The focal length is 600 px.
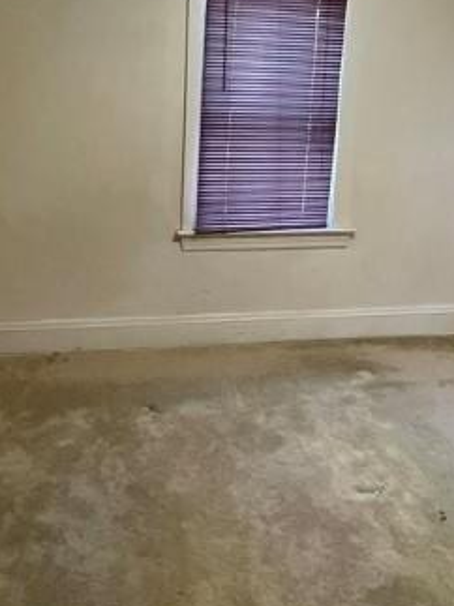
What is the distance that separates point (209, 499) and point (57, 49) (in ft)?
6.70

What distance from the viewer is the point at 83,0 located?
261cm

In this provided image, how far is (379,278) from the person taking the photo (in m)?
3.54

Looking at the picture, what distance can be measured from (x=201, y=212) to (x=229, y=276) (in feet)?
1.28

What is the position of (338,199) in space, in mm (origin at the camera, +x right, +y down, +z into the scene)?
(610, -591, 3305)

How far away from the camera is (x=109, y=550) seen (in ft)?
7.15

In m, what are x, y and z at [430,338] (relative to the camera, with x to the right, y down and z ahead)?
(1.17, 0.15, 3.69)

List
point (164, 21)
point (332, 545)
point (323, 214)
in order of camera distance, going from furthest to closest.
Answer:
point (323, 214) > point (164, 21) > point (332, 545)

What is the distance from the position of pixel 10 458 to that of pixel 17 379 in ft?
1.91

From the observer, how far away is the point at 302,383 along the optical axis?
3.16 meters

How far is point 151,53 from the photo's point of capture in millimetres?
2776

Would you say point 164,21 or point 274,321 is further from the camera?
point 274,321

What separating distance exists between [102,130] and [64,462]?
1.49m

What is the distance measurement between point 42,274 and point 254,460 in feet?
4.53

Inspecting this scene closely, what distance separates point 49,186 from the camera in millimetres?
2953

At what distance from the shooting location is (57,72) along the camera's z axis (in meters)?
2.73

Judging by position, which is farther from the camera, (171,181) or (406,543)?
(171,181)

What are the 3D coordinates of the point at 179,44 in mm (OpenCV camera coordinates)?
(-238, -1285, 2776)

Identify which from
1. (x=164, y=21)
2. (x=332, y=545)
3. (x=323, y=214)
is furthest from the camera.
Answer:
(x=323, y=214)

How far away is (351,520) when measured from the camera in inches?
93.5

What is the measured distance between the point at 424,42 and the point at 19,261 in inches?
95.4

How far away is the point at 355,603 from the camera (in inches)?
81.6
